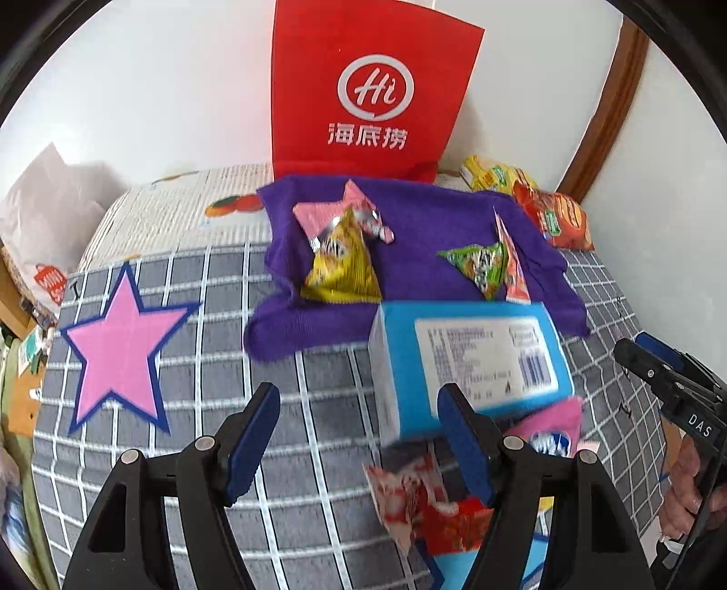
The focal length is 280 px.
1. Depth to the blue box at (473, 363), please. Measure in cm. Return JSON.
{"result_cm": 17.0}
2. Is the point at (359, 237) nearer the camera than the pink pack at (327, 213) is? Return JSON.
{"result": true}
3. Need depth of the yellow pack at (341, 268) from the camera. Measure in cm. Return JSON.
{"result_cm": 20.8}
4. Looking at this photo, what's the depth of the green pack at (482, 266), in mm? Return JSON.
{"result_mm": 258}
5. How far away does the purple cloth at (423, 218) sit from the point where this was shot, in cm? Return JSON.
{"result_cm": 33.6}
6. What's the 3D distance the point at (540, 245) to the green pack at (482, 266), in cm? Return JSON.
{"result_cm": 14.3}
